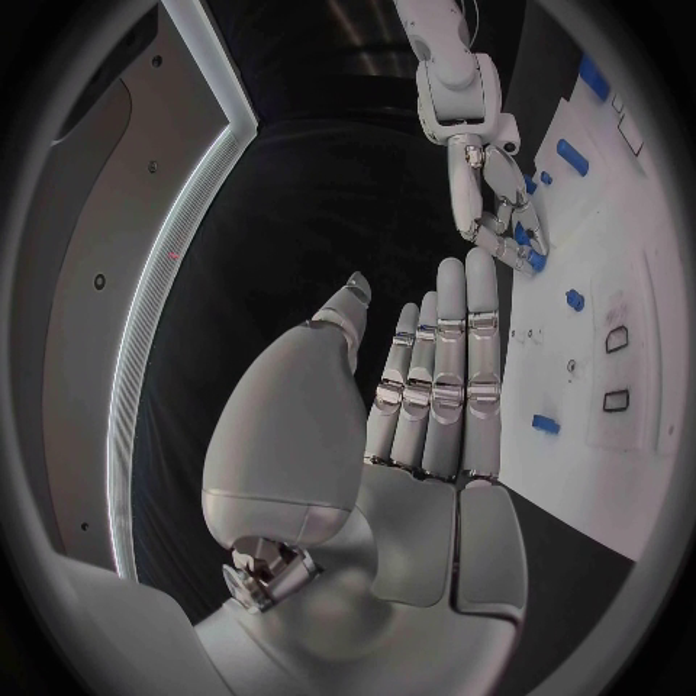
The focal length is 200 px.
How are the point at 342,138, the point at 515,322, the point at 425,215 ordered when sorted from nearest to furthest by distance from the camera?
1. the point at 515,322
2. the point at 425,215
3. the point at 342,138

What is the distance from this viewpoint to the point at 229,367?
0.688 m

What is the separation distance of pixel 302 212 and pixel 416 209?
1.547ft

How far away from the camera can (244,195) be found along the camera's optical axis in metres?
0.859

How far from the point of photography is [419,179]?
2.219ft

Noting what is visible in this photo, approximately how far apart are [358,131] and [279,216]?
0.579 m

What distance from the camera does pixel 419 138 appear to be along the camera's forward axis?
71.2 centimetres

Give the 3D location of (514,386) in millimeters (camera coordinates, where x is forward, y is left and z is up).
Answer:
(207, -218, -39)

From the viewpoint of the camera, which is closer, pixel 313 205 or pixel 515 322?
pixel 515 322

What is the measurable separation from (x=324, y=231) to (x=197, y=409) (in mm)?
803

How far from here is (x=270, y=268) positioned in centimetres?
72.5

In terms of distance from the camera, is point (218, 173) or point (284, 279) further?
point (218, 173)

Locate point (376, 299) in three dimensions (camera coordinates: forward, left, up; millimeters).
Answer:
(636, -83, 133)

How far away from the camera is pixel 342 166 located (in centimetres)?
76.1

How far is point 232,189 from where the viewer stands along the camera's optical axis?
2.953ft

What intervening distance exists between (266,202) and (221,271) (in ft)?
1.136

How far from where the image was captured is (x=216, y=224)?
86.4 cm

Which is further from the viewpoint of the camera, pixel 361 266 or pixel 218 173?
pixel 218 173

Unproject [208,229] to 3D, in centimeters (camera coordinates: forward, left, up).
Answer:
(87.4, 82.0, 55.3)

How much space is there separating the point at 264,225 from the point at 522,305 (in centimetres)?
94.2

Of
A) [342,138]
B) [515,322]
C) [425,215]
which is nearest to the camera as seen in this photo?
[515,322]

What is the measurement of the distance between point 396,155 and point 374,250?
44.9 cm

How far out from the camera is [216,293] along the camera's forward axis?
2.503 ft
